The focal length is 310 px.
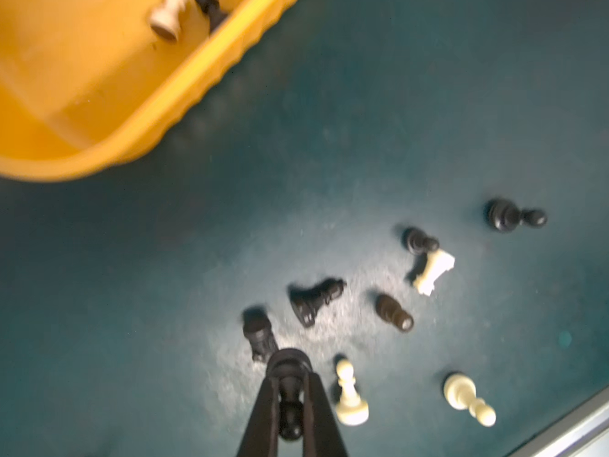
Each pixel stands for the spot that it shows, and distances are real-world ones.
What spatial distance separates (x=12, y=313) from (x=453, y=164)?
0.29 meters

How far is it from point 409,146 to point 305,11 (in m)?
0.10

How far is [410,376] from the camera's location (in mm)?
218

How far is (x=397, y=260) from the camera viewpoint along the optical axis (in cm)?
20.9

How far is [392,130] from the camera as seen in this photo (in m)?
0.20

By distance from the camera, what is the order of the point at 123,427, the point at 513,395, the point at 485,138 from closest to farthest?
the point at 123,427
the point at 485,138
the point at 513,395

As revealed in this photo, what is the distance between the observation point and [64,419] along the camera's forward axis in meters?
0.18

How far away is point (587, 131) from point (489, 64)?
0.09 meters

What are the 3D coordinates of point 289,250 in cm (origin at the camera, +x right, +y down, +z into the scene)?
(-1.0, 1.3, 19.6)

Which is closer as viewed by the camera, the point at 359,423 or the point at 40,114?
the point at 40,114

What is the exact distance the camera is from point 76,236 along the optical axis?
0.17 m

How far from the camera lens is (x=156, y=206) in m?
0.18

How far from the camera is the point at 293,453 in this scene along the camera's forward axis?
207 millimetres

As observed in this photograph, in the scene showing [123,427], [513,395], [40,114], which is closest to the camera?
[40,114]

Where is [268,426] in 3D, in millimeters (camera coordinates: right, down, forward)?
(-9, 44, 73)

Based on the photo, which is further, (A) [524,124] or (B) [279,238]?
(A) [524,124]

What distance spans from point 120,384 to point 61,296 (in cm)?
6.1

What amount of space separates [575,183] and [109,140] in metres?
0.29

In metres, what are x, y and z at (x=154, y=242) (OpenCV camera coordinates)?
(-0.091, 0.008, 0.181)

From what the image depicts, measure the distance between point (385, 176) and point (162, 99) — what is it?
0.14 meters

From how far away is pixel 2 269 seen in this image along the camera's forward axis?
167 mm

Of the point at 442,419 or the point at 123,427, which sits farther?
the point at 442,419

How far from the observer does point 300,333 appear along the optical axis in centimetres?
20.1
